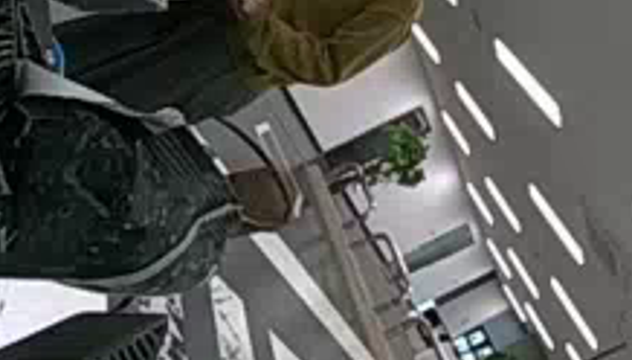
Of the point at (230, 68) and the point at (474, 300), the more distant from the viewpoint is the point at (474, 300).
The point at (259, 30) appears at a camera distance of 1.6 m.
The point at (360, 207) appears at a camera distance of 7.5 m.
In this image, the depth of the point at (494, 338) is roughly 8.5 m.
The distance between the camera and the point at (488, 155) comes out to 7.9 m.
